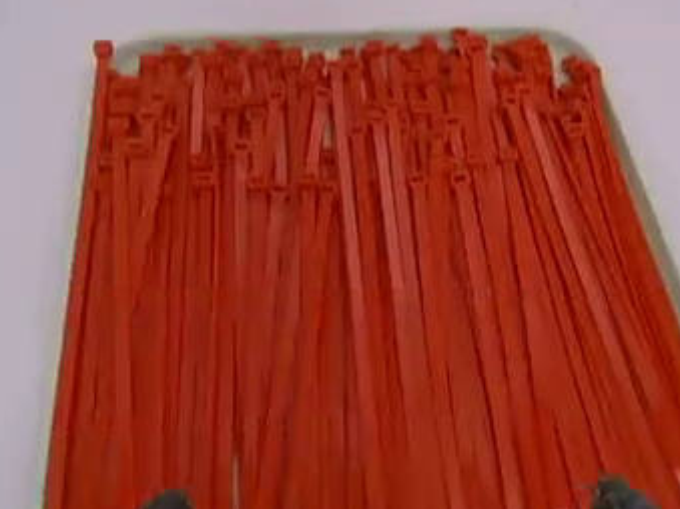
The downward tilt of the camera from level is 55 degrees.
